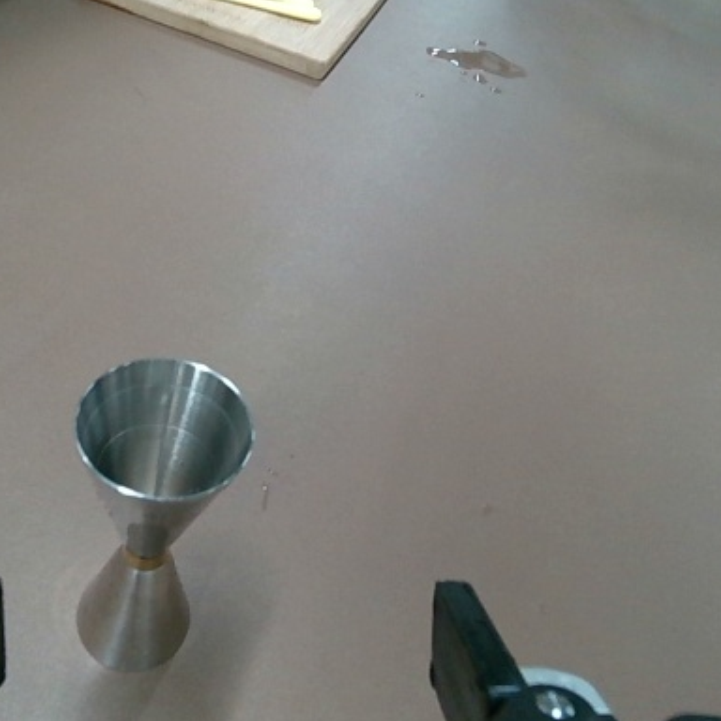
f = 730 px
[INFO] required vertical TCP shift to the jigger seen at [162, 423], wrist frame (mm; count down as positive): -26
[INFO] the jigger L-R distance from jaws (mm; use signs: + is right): -21
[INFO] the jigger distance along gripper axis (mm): 57
